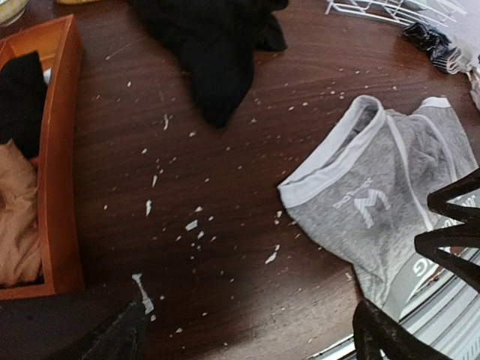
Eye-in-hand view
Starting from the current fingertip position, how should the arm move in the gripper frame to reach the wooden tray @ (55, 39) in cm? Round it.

22 centimeters to the left, 16 centimeters up and 18 centimeters forward

